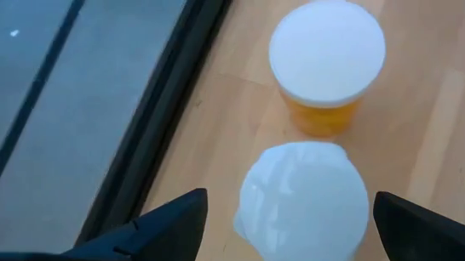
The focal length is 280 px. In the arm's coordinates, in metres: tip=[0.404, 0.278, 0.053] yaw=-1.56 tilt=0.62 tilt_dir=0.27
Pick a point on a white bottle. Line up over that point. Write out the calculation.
White bottle: pixel (301, 216)
Where the gripper would land: (291, 203)
Gap right in the picture: about 0.005 m
Gap up in the picture: about -0.005 m
Picture right, in the arm's axes = (cos(yaw), sin(yaw)) = (cos(-1.56), sin(-1.56)) = (0.011, -1.000)
Picture up, in the arm's axes = (-sin(yaw), cos(yaw)) = (1.000, 0.011)
Move = gap right * picture right + gap up * picture up = 0.005 * (0.011, -1.000) + (-0.005) * (1.000, 0.011) = (-0.005, -0.005) m
Target = tip + move = (0.404, 0.278) + (-0.005, -0.005) = (0.399, 0.273) m
Length of the move = sqrt((-0.005)^2 + (-0.005)^2) = 0.007 m
Lined up before the move (within 0.02 m)? 0.007 < 0.02, so yes
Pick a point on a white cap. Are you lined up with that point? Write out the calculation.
White cap: pixel (326, 59)
Where the gripper would land: (291, 203)
Gap right in the picture: about 0.017 m
Gap up in the picture: about 0.056 m
Picture right, in the arm's axes = (cos(yaw), sin(yaw)) = (cos(-1.56), sin(-1.56)) = (0.011, -1.000)
Picture up, in the arm's axes = (-sin(yaw), cos(yaw)) = (1.000, 0.011)
Move = gap right * picture right + gap up * picture up = 0.017 * (0.011, -1.000) + 0.056 * (1.000, 0.011) = (0.056, -0.016) m
Target = tip + move = (0.404, 0.278) + (0.056, -0.016) = (0.460, 0.262) m
Length of the move = sqrt(0.056^2 + (-0.016)^2) = 0.058 m
Lined up (within 0.02 m)? 0.058 >= 0.02, so no
